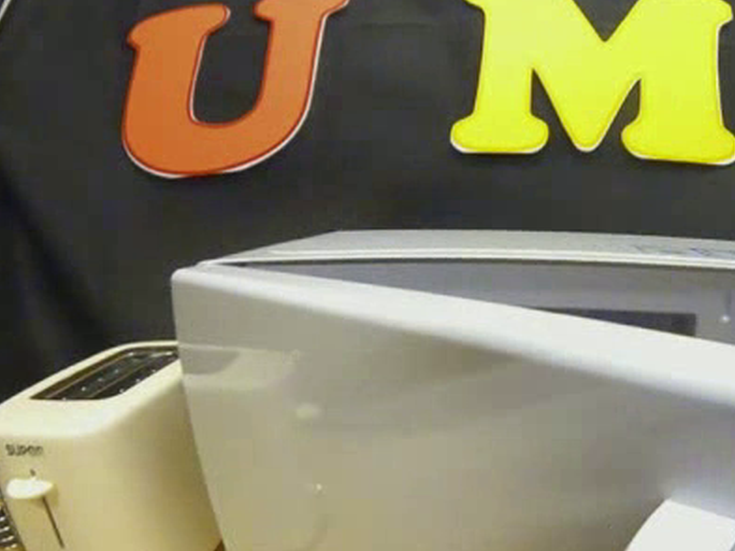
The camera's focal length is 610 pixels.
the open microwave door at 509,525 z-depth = 14.9 centimeters.
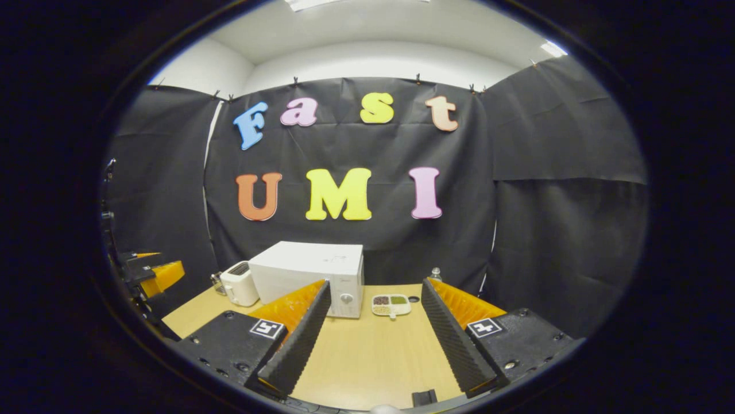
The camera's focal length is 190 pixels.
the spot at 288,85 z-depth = 81.6 centimeters.
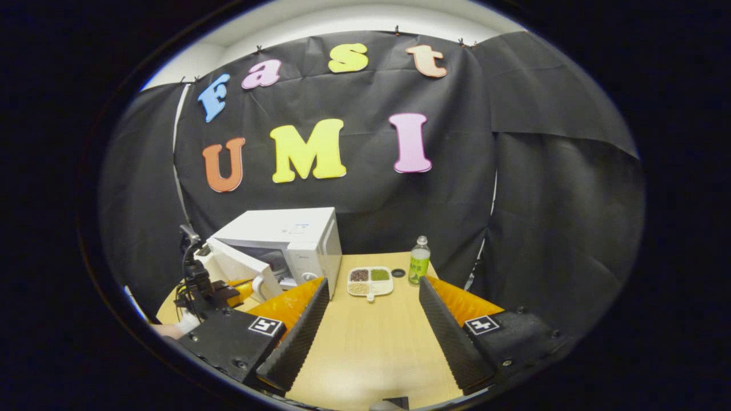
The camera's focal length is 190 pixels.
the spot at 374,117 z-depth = 69.6 centimeters.
